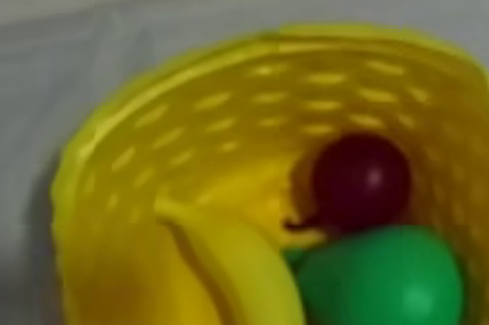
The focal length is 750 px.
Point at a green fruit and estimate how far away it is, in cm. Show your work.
Location: (382, 285)
Endpoints: (314, 321), (461, 281)
Apparent size = sqrt((461 - 314)^2 + (321 - 281)^2) = 152 px
Actual size ≈ 7.1 cm
Distance = focal length * actual size / apparent size = 750 * 7.1 / 152 = 35.0 cm
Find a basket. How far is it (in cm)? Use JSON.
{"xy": [197, 137], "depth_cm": 35.1}
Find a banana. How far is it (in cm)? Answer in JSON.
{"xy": [237, 258], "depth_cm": 35.9}
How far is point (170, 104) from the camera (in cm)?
32.4
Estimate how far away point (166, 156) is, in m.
0.349
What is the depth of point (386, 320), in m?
0.318
